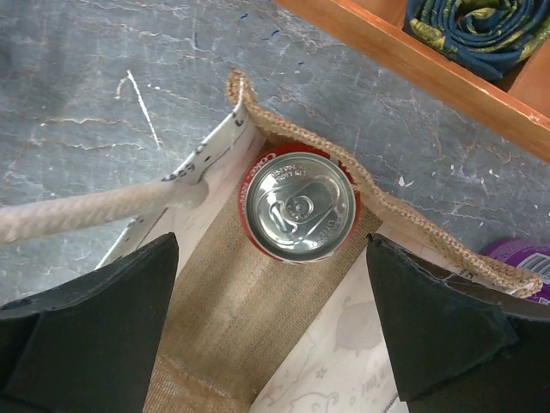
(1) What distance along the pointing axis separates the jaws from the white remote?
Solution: not in this picture
